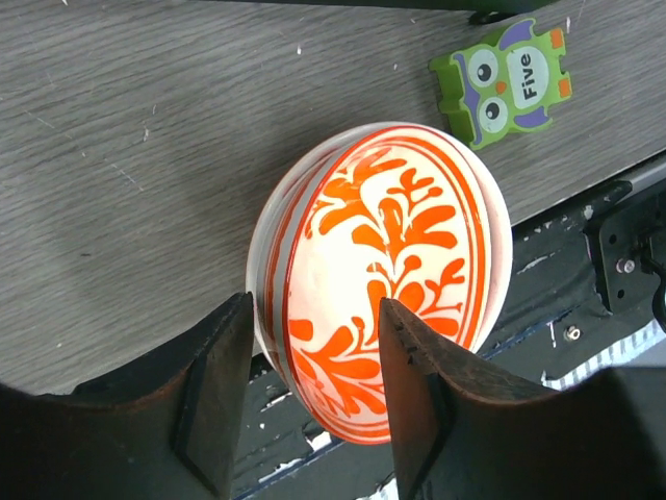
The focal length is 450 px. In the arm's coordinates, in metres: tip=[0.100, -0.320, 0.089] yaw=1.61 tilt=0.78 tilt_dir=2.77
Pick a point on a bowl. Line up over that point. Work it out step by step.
Bowl: at (384, 224)
Spot straight below the gripper: (304, 299)
Offset right in the image ≈ 0.034 m
Offset up in the image ≈ 0.024 m
Image right, in the arm's axes = (cos(yaw), sin(yaw)) = (cos(1.61), sin(1.61)) = (-0.039, 0.999)
Image up, in the arm's axes = (-sin(yaw), cos(yaw)) = (-0.999, -0.039)
Move = offset right * image right + offset up * image up = 0.034 * (-0.039, 0.999) + 0.024 * (-0.999, -0.039) = (-0.025, 0.033) m
Target = tip + move = (0.100, -0.320) + (-0.025, 0.033) = (0.075, -0.287) m
Length of the move = sqrt((-0.025)^2 + 0.033^2) = 0.041 m
Lined up to begin with (within 0.02 m)? 0.041 >= 0.02, so no
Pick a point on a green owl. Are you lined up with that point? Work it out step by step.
Green owl: at (504, 80)
Spot straight below the gripper: (304, 299)
Offset right in the image ≈ 0.120 m
Offset up in the image ≈ 0.088 m
Image right, in the arm's axes = (cos(yaw), sin(yaw)) = (cos(1.61), sin(1.61)) = (-0.039, 0.999)
Image up, in the arm's axes = (-sin(yaw), cos(yaw)) = (-0.999, -0.039)
Move = offset right * image right + offset up * image up = 0.120 * (-0.039, 0.999) + 0.088 * (-0.999, -0.039) = (-0.093, 0.116) m
Target = tip + move = (0.100, -0.320) + (-0.093, 0.116) = (0.007, -0.204) m
Length of the move = sqrt((-0.093)^2 + 0.116^2) = 0.149 m
Lined up (within 0.02 m)? 0.149 >= 0.02, so no
